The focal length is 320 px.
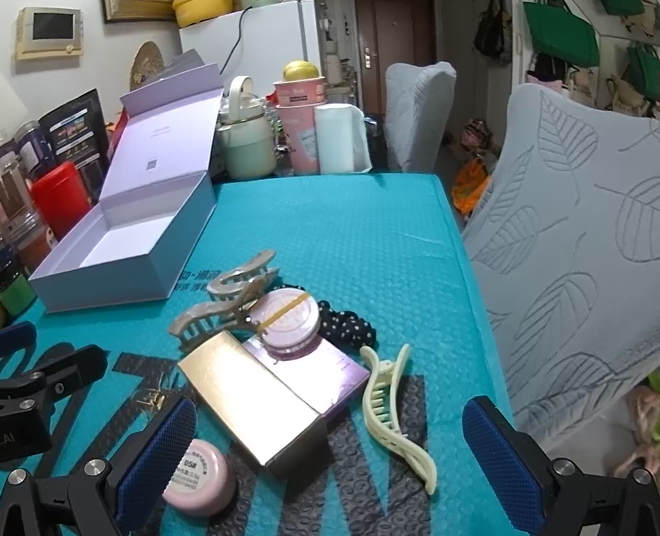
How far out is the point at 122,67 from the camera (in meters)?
0.73

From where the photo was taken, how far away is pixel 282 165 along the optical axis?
0.62 m

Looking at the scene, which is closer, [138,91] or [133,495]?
[133,495]

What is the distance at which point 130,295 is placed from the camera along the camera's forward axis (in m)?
0.31

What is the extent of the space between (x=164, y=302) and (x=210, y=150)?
274 millimetres

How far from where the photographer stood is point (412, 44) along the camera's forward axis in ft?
10.01

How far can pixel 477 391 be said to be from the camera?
19.6 cm

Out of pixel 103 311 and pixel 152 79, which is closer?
pixel 103 311

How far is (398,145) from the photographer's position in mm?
695

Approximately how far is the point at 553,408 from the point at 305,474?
8.26 inches

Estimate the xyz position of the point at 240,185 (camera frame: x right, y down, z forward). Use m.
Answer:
(-0.147, -0.139, 0.515)

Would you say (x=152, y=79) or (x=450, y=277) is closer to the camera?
(x=450, y=277)

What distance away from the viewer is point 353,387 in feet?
0.65

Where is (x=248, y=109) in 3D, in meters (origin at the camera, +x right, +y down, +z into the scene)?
(-0.136, -0.272, 0.492)

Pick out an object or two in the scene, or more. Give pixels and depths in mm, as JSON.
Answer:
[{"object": "dotted black scrunchie", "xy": [349, 326], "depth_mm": 235}, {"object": "grey-covered chair", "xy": [594, 253], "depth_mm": 224}, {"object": "pink round tin", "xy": [286, 323], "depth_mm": 231}, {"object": "gold box", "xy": [252, 406], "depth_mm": 168}, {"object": "purple box", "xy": [330, 371], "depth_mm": 210}]

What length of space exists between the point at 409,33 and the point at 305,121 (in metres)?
3.66

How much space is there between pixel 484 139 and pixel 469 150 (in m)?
0.15

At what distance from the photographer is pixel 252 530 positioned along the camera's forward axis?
135 mm
